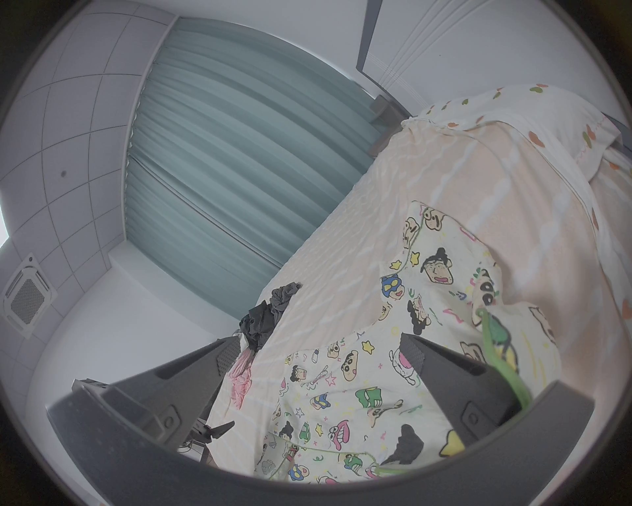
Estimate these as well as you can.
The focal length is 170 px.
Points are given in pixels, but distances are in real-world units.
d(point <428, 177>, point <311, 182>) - 48 in
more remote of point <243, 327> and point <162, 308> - point <162, 308>
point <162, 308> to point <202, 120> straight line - 107 in
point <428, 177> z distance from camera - 9 in
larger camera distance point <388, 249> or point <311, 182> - point <311, 182>
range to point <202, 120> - 43 in
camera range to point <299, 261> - 44 in
